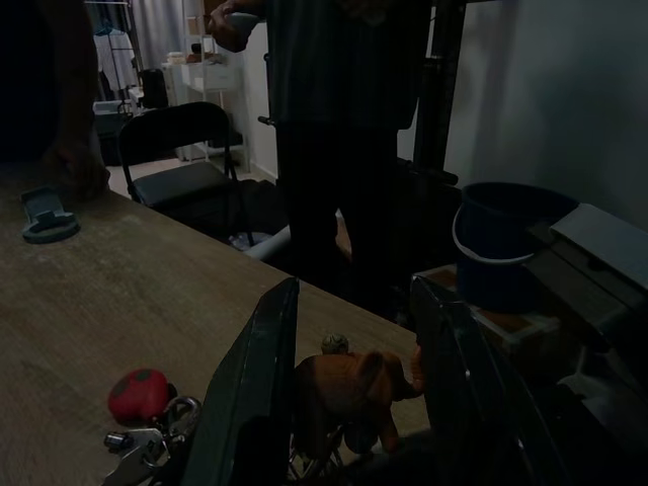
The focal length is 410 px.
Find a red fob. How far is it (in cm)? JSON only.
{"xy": [138, 399], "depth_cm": 28.2}
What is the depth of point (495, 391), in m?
0.070
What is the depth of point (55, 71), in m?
0.808
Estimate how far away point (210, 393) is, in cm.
7.3
